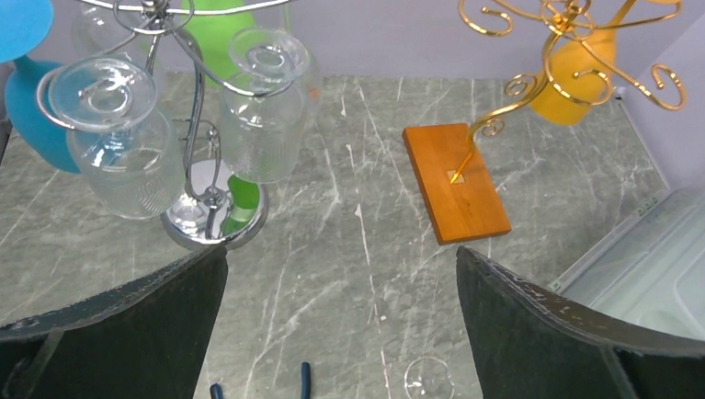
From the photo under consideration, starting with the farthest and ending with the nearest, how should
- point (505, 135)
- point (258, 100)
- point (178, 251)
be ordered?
point (505, 135)
point (178, 251)
point (258, 100)

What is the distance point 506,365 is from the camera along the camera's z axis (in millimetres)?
97

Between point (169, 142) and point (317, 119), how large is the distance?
0.42 m

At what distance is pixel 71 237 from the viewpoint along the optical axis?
0.52 metres

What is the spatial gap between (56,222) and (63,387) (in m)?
0.58

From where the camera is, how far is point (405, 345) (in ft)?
1.73

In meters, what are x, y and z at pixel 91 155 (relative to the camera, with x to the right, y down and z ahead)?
(-0.169, -0.028, 0.257)

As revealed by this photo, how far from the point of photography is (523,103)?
1.612 feet

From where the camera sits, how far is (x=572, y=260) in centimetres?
63.2

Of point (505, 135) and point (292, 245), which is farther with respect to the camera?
point (505, 135)

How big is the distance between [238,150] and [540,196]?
558 mm

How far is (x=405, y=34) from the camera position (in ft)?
2.28

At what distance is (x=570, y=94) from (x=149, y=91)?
455 millimetres

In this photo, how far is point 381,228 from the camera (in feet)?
1.98

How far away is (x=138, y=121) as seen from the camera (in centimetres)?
24.4

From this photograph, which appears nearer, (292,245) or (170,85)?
(292,245)

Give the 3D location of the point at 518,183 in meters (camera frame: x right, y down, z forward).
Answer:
(0.291, -0.028, 0.690)

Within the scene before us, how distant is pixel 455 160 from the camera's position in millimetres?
666

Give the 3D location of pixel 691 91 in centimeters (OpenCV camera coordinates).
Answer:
(65.0, -20.7, 74.9)

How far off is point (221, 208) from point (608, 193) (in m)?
0.67

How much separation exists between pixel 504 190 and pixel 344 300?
34.0 cm

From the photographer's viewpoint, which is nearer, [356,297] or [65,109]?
[65,109]

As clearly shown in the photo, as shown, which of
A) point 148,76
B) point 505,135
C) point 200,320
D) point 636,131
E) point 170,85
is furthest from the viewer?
point 636,131
